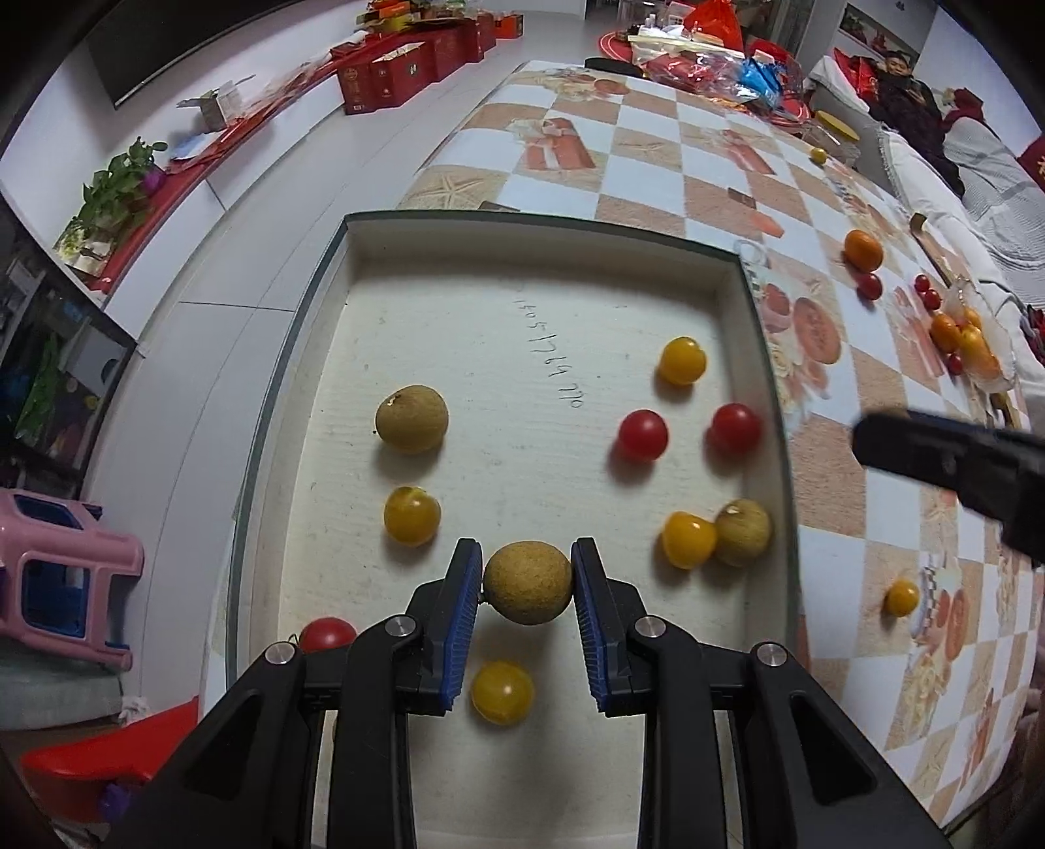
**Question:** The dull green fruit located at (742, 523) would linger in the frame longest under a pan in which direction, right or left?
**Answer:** right

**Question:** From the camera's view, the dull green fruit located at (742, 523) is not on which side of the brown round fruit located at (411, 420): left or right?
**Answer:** left

